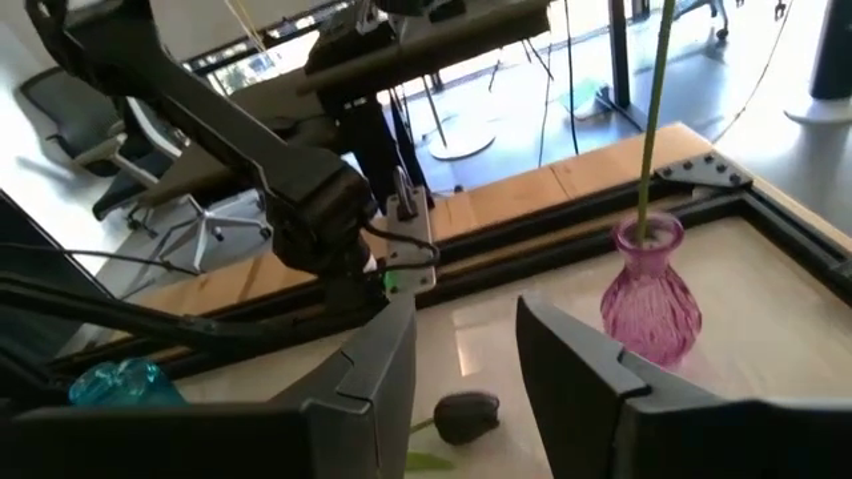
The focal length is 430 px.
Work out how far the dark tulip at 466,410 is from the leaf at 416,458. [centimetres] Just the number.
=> 4.9
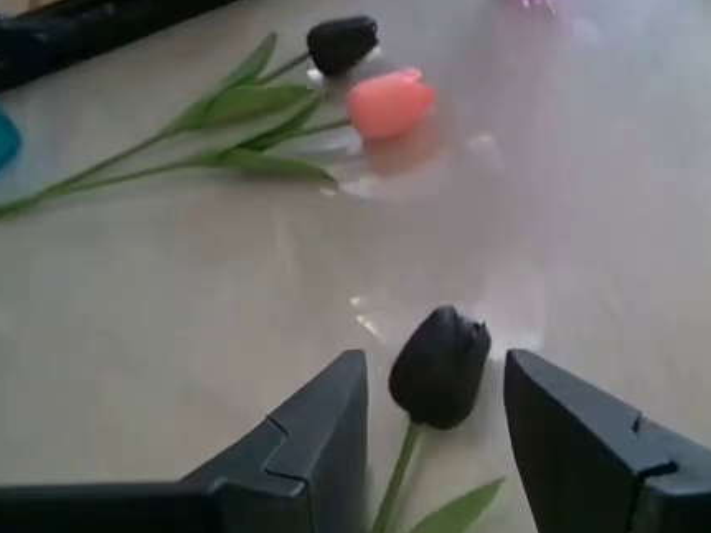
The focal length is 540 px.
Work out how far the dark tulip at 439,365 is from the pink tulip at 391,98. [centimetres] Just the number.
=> 16.0
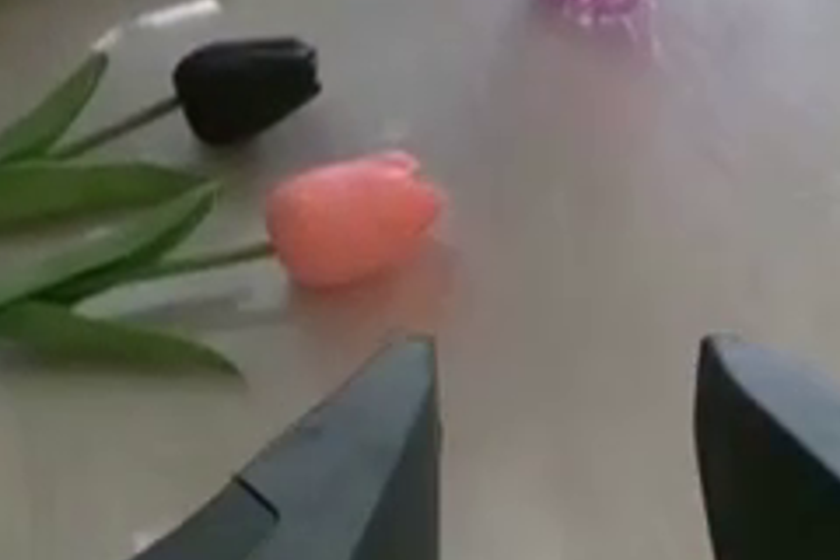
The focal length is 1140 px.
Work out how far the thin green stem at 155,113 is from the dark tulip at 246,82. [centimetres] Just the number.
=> 3.4
